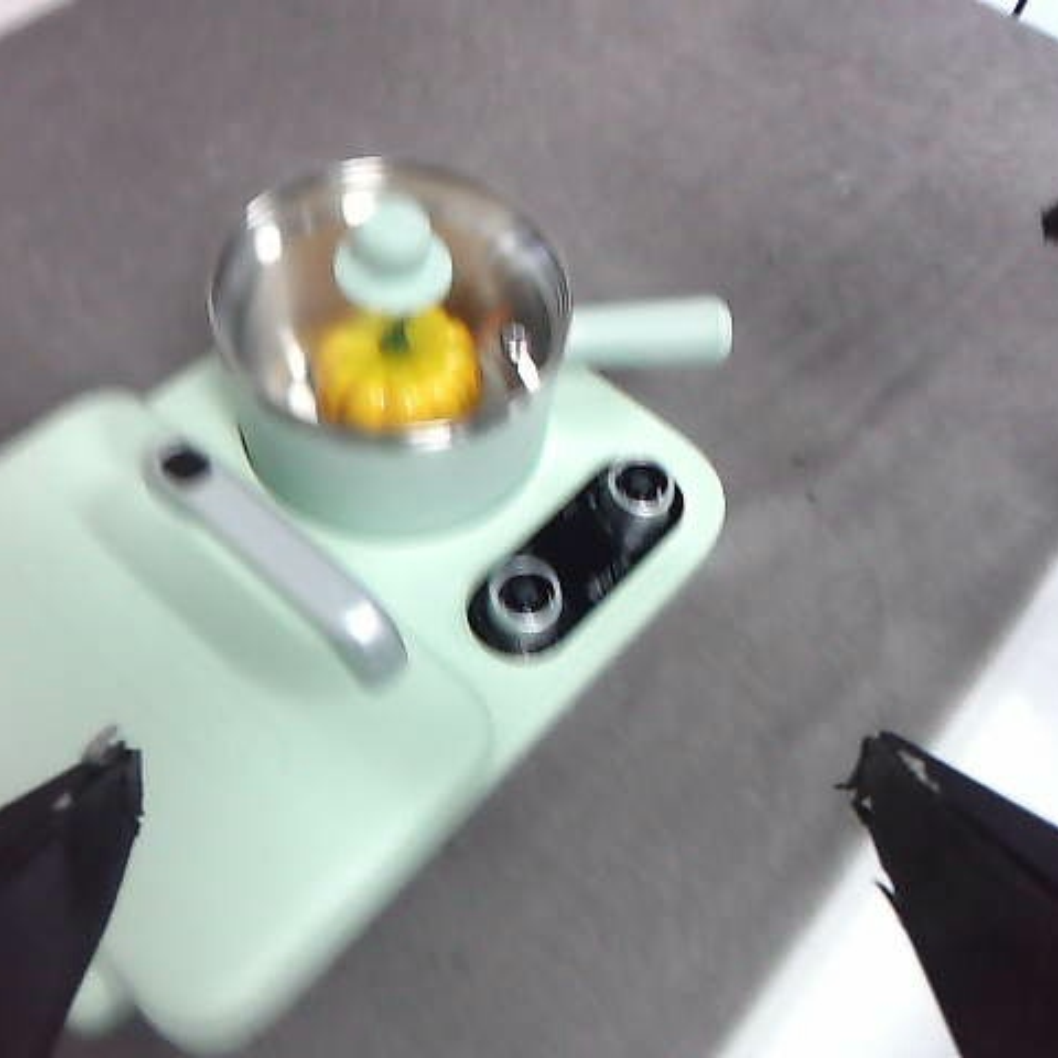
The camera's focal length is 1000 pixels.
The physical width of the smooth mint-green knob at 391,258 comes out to 4.2cm.
